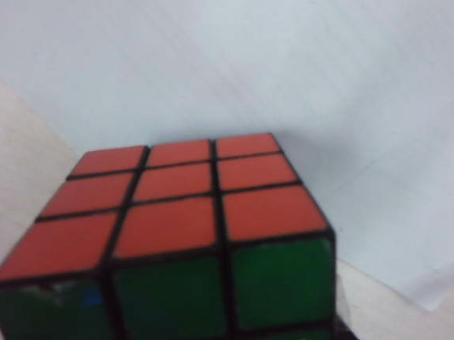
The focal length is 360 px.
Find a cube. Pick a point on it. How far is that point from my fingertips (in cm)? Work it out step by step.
Where the fingertips would meet: at (199, 289), depth ≈ 9.6 cm
Cube: at (201, 238), depth ≈ 6.6 cm
Forward = object depth - fingertip depth = 6.6 - 9.6 = -3.0 cm
Right of the fingertips ≈ 0.3 cm
Down from the fingertips ≈ -2.1 cm
Straight-line distance = √(forward² + right² + down²) = √((-3.0)² + 0.3² + (-2.1)²) = 3.7 cm
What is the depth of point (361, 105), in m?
0.12
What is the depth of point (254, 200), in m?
0.08
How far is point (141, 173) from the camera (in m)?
0.10
